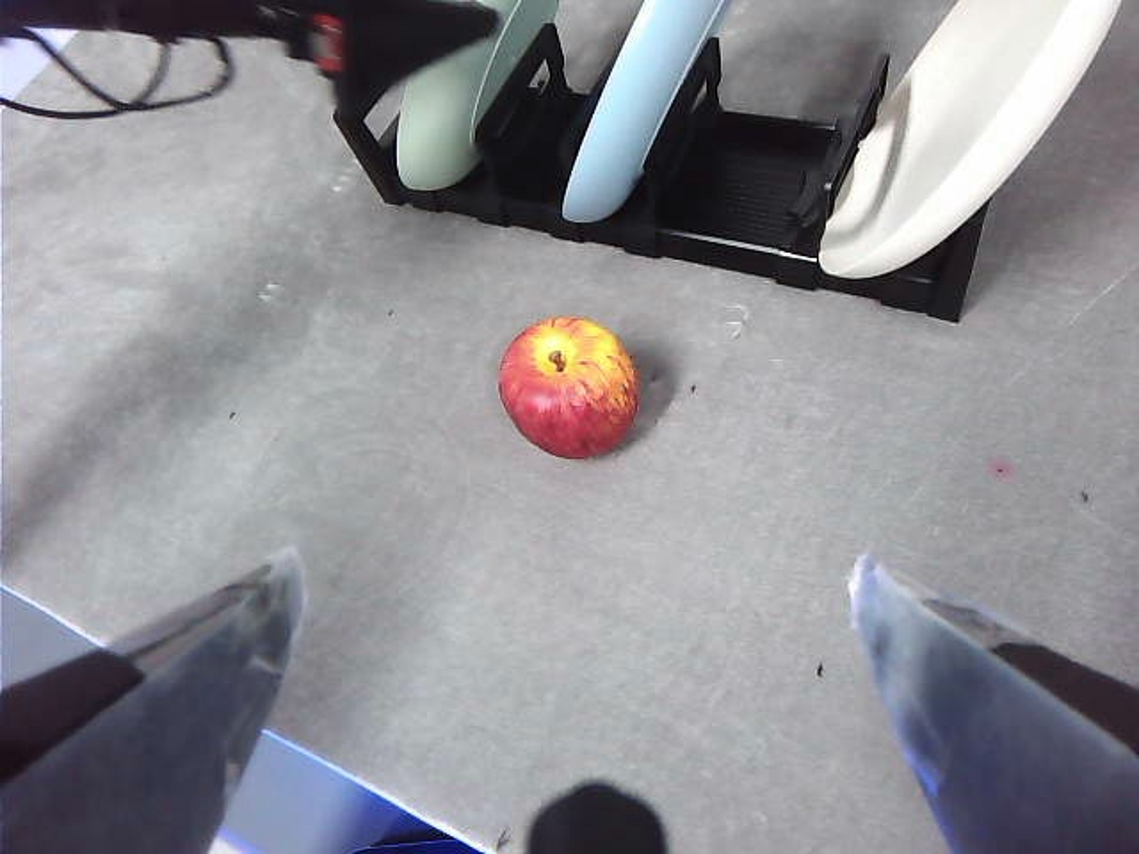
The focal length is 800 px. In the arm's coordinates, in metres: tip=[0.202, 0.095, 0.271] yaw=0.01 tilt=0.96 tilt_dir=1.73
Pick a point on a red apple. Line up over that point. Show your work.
Red apple: at (566, 374)
Going straight down, the gripper lands at: (695, 809)
Gap right in the picture ~ -0.047 m
Gap up in the picture ~ 0.189 m
Picture right, in the arm's axes = (cos(yaw), sin(yaw)) = (cos(0.01), sin(0.01)) = (1.000, 0.010)
Picture up, in the arm's axes = (-sin(yaw), cos(yaw)) = (-0.010, 1.000)
Move = gap right * picture right + gap up * picture up = -0.047 * (1.000, 0.010) + 0.189 * (-0.010, 1.000) = (-0.049, 0.189) m
New position = tip + move = (0.202, 0.095) + (-0.049, 0.189) = (0.153, 0.284) m
Length of the move = sqrt((-0.049)**2 + 0.189**2) = 0.195 m
Lined up before moving (within 0.02 m)? 0.195 >= 0.02, so no
